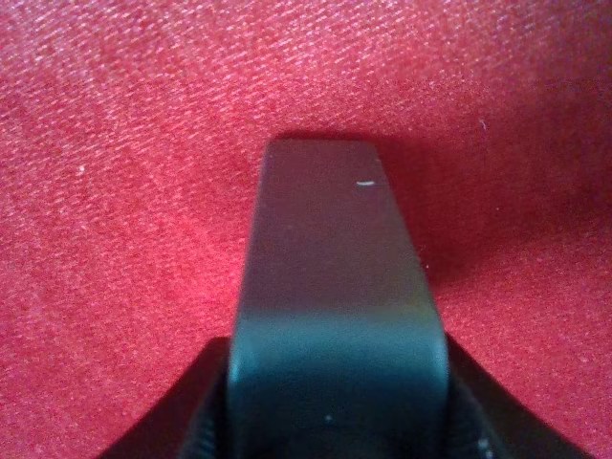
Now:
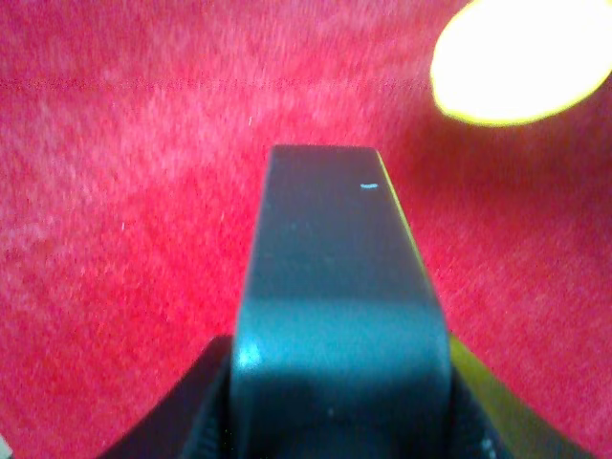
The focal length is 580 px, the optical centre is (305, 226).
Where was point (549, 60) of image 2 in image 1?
out of view
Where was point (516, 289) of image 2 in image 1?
[599, 268]
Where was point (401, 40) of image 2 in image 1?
out of view
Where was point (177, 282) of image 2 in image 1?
[25, 284]
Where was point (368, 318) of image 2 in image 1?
moved
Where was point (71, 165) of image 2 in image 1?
out of view
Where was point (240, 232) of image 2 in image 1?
[120, 198]
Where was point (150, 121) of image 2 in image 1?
out of view
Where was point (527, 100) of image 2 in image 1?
out of view
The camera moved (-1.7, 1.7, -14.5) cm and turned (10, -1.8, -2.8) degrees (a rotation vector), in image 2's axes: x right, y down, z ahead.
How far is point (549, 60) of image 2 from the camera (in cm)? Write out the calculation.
Match in image 1: out of view, so can't triangulate
Depth ≈ 24.8 cm
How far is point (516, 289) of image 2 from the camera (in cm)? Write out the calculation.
Match in image 1: (599, 268)
Lens distortion: small
With the camera's turn undone = (599, 268) rotated by (-10, 1.8, 2.8) degrees = (627, 389)
Disparity in x = 627 - 516 = 111 px
Pixels from centre = 627 - 305 = 322 px
Depth = (focal length × move right - pixels from centre × move ahead) / disparity = (580 × (-1.7) - 322 × (-14.5)) / 111 = (-986 - (-4669)) / 111 = 3683 / 111 = 33.2 cm
